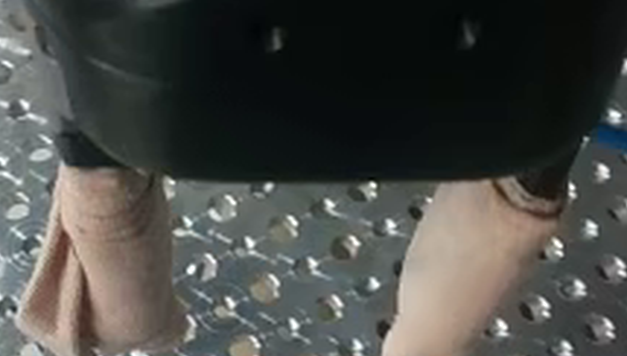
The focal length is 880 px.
Estimate depth: the surface at column 243, row 325. In cm, please.
The depth is 26.0 centimetres.
Estimate the camera's range to the surface at column 287, row 255. In cm, please.
The camera is 27.0 centimetres from the surface at column 287, row 255.
Compute the depth of the surface at column 608, row 269 in camera coordinates. In cm, please.
Somewhere near 28.1 centimetres.
how far is it the surface at column 608, row 269 to the surface at column 354, row 299
In cm, please.
That's roughly 8.0 centimetres.
What is the distance between the surface at column 599, row 188 and the surface at column 290, row 205, measured point to point, in cm?
Best guess: 9.9 centimetres.
